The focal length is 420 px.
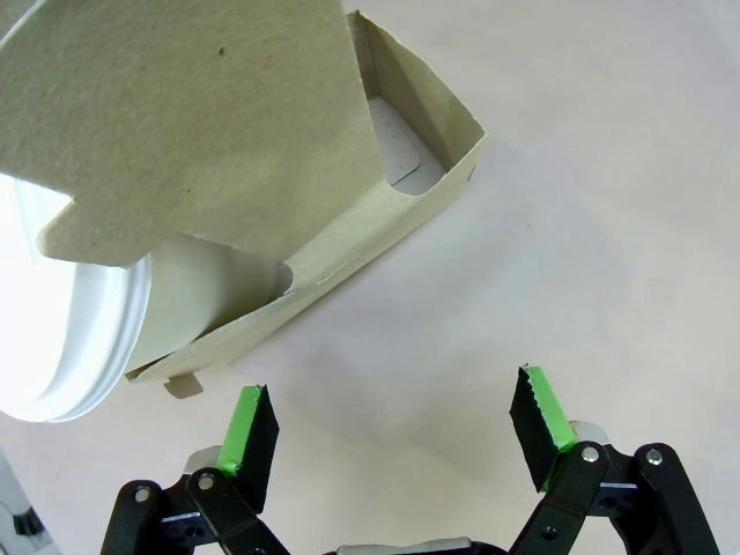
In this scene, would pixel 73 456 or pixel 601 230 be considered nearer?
pixel 601 230

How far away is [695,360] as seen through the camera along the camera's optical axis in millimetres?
211

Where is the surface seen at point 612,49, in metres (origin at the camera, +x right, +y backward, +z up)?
(0.172, -0.229, 0.166)

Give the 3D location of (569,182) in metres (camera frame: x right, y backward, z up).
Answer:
(0.121, -0.230, 0.062)

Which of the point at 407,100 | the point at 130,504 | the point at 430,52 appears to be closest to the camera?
the point at 130,504

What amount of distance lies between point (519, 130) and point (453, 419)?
179mm

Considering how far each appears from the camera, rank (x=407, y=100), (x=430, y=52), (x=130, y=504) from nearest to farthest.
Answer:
(x=130, y=504) → (x=407, y=100) → (x=430, y=52)

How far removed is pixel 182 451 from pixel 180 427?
18 mm

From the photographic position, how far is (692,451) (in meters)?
0.21

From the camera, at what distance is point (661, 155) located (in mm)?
221

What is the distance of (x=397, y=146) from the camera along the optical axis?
245 mm

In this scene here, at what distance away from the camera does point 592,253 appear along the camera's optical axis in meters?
0.23

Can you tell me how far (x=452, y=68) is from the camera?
0.24 metres

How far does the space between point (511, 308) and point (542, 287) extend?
0.074 ft

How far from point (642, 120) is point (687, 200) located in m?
0.06

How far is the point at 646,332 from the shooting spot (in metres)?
0.22

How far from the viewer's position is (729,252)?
0.21m

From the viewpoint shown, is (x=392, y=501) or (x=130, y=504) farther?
(x=392, y=501)

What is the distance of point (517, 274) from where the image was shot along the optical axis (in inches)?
9.11

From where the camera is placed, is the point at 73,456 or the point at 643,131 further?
the point at 73,456

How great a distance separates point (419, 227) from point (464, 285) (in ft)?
0.14

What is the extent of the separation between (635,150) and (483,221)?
0.385 feet

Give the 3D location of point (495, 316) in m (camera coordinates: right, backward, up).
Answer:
(0.072, -0.232, -0.019)
